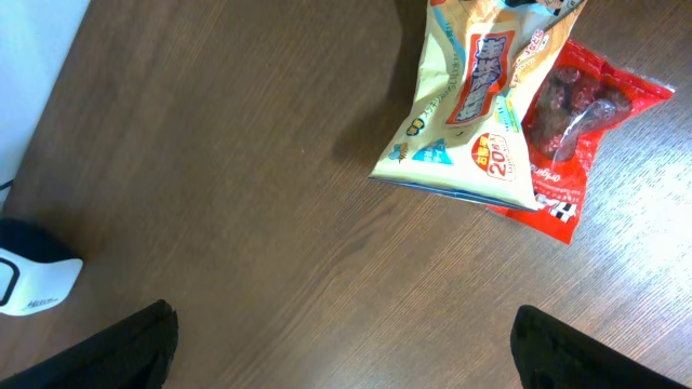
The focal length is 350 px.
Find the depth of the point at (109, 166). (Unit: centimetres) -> 43.8
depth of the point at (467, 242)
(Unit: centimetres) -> 36.5
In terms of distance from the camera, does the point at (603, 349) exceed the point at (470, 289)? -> no
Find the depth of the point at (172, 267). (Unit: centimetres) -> 44.3
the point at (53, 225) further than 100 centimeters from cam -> no
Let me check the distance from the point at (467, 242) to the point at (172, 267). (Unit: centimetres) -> 35.7
